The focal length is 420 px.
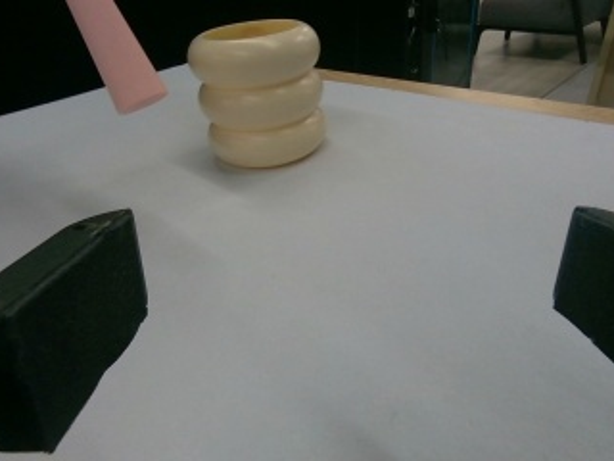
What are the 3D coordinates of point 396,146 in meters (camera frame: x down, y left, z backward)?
(-0.072, -0.077, -0.358)

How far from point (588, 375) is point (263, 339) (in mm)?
136

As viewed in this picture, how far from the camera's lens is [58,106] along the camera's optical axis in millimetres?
574

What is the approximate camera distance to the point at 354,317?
20.1cm

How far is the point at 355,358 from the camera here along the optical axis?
18.2 cm

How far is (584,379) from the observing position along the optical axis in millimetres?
159

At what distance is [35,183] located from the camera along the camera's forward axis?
14.61 inches

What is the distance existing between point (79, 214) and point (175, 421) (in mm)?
211

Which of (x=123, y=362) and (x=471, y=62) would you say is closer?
(x=123, y=362)

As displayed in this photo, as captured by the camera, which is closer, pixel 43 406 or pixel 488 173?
pixel 43 406

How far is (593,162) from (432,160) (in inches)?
4.50

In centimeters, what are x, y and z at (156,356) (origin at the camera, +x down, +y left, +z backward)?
(5.9, 7.0, -19.6)

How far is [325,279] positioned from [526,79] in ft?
9.738

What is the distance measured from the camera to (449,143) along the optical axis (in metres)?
0.351

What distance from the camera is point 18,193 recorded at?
1.173 feet

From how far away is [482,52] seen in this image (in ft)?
10.887

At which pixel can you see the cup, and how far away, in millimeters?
(263, 91), 312 millimeters

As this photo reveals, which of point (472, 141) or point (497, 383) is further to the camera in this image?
point (472, 141)
